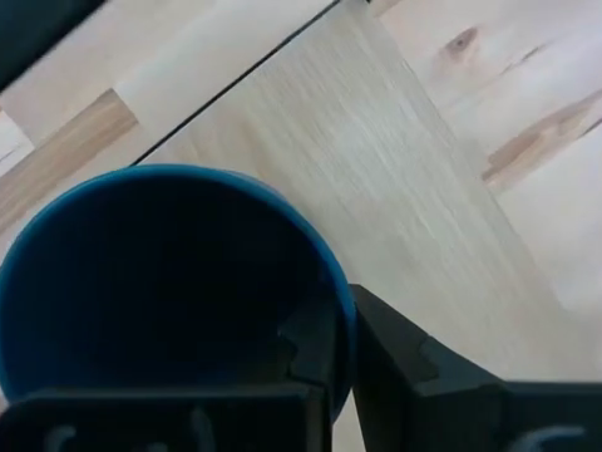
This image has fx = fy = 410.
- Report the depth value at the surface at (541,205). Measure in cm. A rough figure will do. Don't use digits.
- Twenty-four centimetres.
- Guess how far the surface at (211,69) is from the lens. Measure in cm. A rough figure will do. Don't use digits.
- Twenty-two centimetres.
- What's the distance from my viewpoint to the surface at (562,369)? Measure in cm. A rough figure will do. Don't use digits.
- Twenty-one centimetres.
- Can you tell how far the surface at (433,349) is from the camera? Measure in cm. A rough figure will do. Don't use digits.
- Seven centimetres.
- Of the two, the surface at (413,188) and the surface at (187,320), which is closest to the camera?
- The surface at (187,320).
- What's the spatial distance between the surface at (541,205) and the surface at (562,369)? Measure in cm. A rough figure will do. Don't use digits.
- Nine centimetres.
